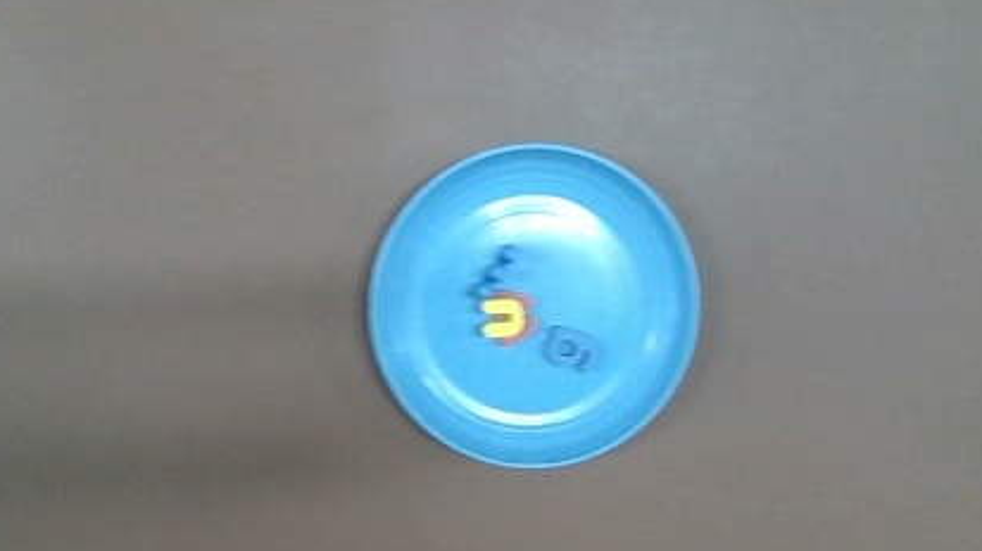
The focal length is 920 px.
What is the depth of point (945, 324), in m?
0.583
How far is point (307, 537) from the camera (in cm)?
60.7
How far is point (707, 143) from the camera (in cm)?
55.9
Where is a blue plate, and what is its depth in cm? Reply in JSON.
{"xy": [531, 307], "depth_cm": 57.3}
